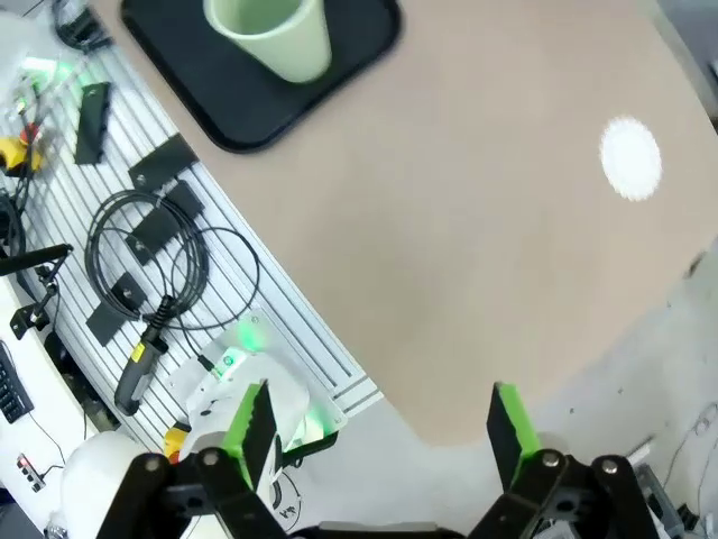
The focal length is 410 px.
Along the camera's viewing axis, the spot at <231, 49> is 40.1 centimetres out.
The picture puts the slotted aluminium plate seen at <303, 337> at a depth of 61.2 centimetres.
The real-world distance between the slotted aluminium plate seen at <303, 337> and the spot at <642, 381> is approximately 155.0 centimetres.
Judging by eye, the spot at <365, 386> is 62.6 centimetres from the camera.
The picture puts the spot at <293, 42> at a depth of 27.8 centimetres.
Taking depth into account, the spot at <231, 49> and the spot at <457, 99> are 26.7 centimetres apart.
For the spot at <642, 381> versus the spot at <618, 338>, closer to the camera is the spot at <618, 338>.
